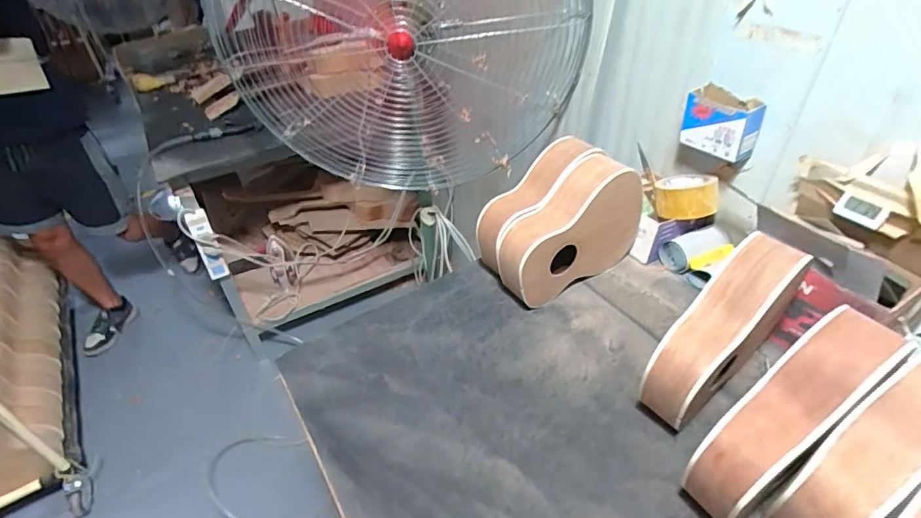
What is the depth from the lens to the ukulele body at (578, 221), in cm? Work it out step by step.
Edges: (511, 292), (638, 176)
True size parallel to the image plane ≈ 29.1 cm
Size in the image = √((638 − 511)² + (292 − 176)²) = 172 px
Focal length ≈ 490 px
Distance from the camera = focal length × true size / size in the image = 490 × 29.1 / 172 = 82.9 cm
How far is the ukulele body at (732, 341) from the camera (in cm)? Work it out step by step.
Edges: (789, 245), (653, 412)
True size parallel to the image plane ≈ 28.2 cm
Size in the image = √((789 − 653)² + (412 − 245)²) = 215 px
Distance from the camera = focal length × true size / size in the image = 490 × 28.2 / 215 = 64.3 cm
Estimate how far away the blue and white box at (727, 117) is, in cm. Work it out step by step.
Edges: (684, 108), (759, 135)
True size parallel to the image plane ≈ 13.3 cm
Size in the image = √((759 − 684)² + (135 − 108)²) = 80 px
Distance from the camera = focal length × true size / size in the image = 490 × 13.3 / 80 = 81.5 cm
